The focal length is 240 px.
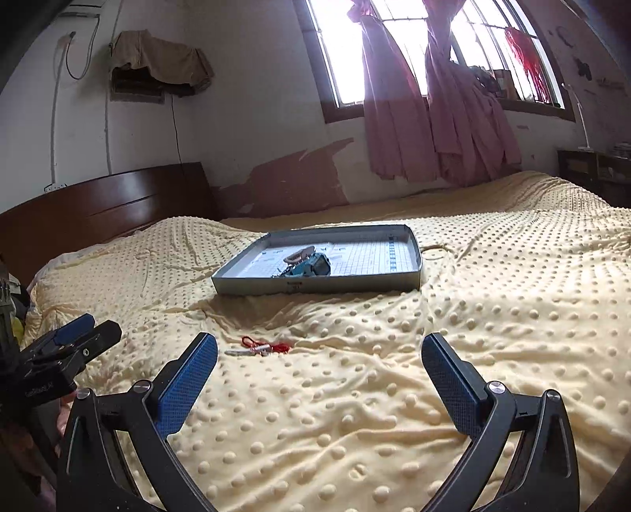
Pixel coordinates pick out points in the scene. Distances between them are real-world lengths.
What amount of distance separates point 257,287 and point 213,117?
1495mm

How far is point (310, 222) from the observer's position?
116.0 cm

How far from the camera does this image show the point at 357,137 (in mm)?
1185

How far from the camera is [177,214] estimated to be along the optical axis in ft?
3.818

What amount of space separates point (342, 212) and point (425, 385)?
3.698 feet

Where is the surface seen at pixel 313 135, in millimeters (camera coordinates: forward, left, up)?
(1237, 18, 742)

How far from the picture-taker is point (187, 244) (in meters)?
0.686

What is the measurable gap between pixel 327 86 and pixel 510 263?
1.316 meters

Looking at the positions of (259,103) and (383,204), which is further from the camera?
(259,103)

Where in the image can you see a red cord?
(260,347)

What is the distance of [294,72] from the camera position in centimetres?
109.6

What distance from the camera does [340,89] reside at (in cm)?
114.2

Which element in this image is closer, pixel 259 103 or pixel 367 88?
pixel 367 88

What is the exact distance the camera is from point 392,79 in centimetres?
94.2

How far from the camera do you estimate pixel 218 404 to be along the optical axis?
6.80 inches

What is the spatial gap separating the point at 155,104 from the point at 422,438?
70.78 inches

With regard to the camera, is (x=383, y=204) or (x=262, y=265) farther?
(x=383, y=204)

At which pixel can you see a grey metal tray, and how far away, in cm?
[256, 287], 38.3 cm

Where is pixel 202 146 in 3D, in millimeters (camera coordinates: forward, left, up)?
(1385, 784, 821)
